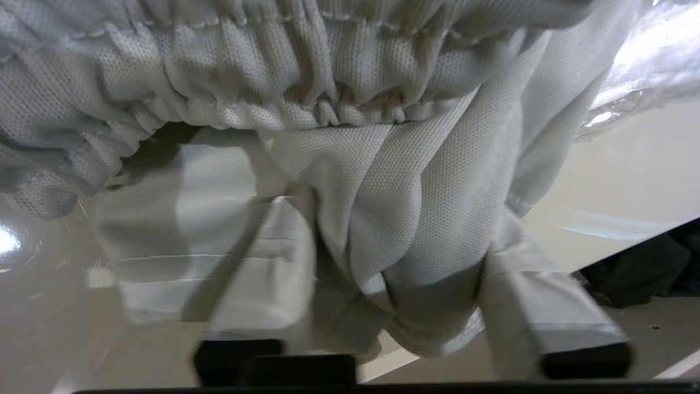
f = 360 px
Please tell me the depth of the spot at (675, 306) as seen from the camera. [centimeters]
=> 41.3
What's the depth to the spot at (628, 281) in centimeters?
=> 42.5
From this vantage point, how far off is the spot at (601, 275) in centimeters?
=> 43.2
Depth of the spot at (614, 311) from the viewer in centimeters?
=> 42.5
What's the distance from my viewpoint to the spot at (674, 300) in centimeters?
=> 42.1
